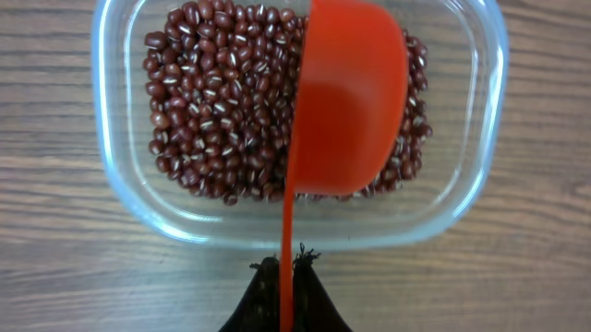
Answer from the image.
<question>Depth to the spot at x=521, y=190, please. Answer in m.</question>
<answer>Around 0.219 meters</answer>
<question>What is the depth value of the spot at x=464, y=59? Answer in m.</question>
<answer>Around 0.194 meters</answer>
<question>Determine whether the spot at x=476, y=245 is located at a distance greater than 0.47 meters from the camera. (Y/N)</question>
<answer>N</answer>
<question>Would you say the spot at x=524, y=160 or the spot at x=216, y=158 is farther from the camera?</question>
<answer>The spot at x=524, y=160</answer>
